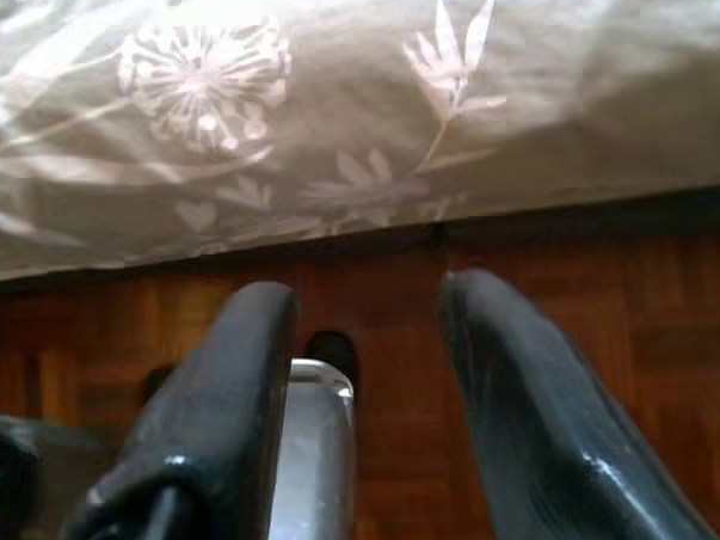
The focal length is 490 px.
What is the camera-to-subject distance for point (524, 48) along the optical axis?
0.247 metres

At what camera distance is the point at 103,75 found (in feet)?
0.835

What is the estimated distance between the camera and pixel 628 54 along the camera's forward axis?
246mm

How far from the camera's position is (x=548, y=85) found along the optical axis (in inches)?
10.00

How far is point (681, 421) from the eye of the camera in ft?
2.245

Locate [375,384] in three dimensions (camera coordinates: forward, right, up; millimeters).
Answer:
(678, 20, -161)

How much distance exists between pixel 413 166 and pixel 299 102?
79 millimetres

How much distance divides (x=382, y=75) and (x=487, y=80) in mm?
56

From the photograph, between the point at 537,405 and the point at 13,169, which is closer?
the point at 537,405

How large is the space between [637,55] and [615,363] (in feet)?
1.805

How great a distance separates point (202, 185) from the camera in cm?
29.5

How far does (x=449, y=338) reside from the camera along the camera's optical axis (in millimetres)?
97

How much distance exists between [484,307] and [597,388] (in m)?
0.023

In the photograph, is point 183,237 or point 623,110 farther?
point 183,237

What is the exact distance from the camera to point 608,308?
69.0 centimetres

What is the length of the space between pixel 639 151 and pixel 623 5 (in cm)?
8.9

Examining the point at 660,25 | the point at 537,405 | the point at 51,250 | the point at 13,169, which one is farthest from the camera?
the point at 51,250

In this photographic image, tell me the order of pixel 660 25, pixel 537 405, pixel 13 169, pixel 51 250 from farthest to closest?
pixel 51 250 → pixel 13 169 → pixel 660 25 → pixel 537 405

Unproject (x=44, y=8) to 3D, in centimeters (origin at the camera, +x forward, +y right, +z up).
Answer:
(24.9, -16.6, 13.8)

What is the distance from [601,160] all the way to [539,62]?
0.085 meters

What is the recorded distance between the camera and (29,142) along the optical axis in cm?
27.0

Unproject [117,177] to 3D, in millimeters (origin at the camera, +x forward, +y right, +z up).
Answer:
(285, -146, 56)
